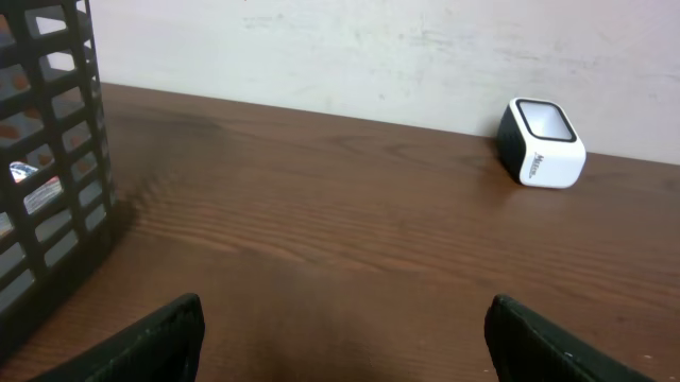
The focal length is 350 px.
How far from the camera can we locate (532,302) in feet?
1.006

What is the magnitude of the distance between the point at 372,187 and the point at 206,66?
36.4 centimetres

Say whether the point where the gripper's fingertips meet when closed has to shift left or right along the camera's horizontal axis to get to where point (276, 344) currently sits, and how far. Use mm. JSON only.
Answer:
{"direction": "left", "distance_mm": 46}

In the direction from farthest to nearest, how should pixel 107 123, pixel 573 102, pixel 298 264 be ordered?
pixel 573 102 > pixel 107 123 > pixel 298 264

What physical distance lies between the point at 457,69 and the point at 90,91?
1.597ft

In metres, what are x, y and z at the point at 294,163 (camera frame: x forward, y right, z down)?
(0.453, -0.062, -0.036)

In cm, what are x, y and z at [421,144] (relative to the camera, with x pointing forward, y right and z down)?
(54.0, 12.3, -7.3)

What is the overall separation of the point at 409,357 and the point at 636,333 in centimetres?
20.7

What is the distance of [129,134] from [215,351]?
357 millimetres

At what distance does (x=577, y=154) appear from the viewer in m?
0.454

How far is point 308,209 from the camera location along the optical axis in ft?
1.244

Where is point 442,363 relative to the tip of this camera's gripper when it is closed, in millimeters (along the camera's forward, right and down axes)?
(156, 74, 92)

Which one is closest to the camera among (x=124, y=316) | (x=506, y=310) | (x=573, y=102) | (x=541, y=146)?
(x=506, y=310)

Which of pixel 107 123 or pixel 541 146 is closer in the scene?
pixel 541 146

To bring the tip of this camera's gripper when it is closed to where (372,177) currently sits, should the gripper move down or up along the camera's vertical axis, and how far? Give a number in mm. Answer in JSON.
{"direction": "up", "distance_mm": 52}

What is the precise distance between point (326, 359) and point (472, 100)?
1.576 feet

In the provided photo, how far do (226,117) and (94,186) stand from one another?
0.288 metres

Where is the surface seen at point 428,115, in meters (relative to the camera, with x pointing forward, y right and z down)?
(0.590, 0.148, -0.131)

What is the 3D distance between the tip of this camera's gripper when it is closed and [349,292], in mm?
206

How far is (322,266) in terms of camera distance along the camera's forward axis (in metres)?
0.314

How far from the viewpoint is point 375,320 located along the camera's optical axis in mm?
274

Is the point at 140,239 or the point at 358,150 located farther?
the point at 358,150

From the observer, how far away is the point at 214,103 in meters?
0.580

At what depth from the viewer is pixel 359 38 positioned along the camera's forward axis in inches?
20.99

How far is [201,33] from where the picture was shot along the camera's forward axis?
1.792ft

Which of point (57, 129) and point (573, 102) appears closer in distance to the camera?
point (57, 129)

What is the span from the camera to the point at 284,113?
0.579 m
